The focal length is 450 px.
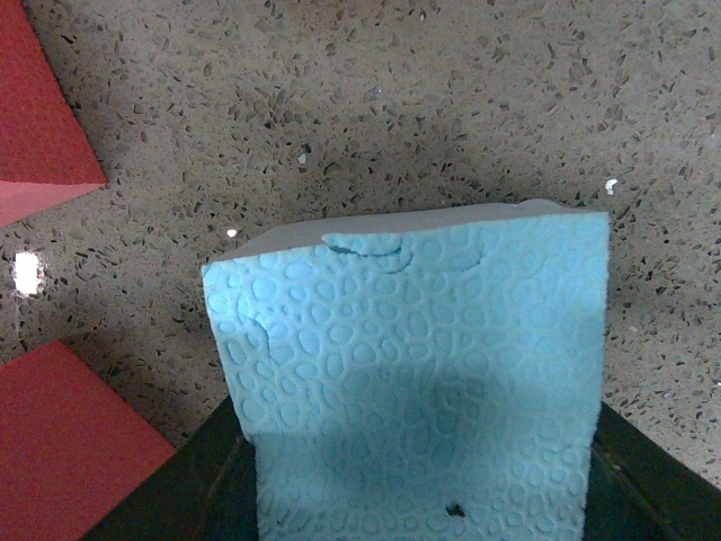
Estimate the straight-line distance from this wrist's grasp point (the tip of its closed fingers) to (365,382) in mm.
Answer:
35

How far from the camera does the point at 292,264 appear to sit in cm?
6.6

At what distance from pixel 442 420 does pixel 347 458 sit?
1.6 cm

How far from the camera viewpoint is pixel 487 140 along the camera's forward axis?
0.393 ft

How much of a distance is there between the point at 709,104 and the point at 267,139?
0.119 metres

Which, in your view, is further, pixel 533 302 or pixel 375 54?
pixel 375 54

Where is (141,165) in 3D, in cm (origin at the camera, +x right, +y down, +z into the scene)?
(-5.8, -3.0, 11.8)

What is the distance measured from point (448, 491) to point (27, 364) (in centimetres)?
10.8

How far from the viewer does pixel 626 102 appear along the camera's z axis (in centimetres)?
11.9

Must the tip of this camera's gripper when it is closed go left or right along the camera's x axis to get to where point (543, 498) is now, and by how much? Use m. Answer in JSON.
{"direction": "right", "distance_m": 0.019}

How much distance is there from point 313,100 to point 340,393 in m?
0.080

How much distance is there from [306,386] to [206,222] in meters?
0.069

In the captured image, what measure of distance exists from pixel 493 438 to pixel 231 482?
4.0cm

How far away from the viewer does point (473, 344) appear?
0.220ft

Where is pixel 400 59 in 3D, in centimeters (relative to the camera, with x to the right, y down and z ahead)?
(1.1, -5.6, 11.6)

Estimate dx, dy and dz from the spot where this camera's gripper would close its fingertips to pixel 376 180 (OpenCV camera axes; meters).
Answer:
(-0.006, -0.044, 0.019)

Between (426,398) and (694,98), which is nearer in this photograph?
(426,398)

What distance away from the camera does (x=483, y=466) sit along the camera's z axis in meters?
0.070

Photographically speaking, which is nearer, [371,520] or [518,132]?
[371,520]

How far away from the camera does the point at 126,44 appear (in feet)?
0.371

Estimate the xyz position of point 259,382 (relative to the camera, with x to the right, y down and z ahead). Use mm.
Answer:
(-15, 16, 69)

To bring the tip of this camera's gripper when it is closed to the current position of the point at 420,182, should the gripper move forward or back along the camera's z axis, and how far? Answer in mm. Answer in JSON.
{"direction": "forward", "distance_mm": 19}

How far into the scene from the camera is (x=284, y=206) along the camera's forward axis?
0.121 m

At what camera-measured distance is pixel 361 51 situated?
115 mm

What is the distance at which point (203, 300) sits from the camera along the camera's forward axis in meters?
0.124
